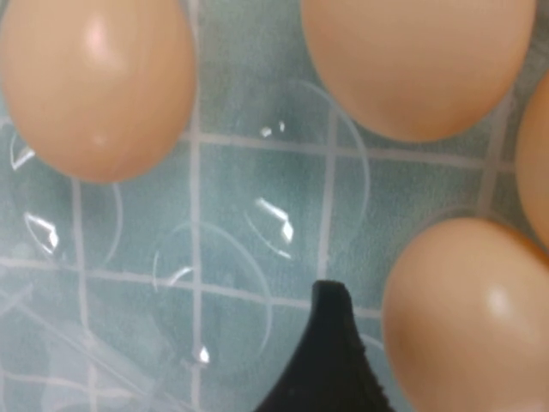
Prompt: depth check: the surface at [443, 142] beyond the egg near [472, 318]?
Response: yes

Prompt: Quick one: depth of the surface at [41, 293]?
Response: Depth: 18.5 centimetres.

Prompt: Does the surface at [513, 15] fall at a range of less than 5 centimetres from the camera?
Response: no

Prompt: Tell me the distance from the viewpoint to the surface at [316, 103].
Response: Looks like 14.0 centimetres.

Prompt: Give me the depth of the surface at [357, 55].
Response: I'd say 9.6 centimetres.

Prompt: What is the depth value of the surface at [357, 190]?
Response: About 14.5 centimetres from the camera.

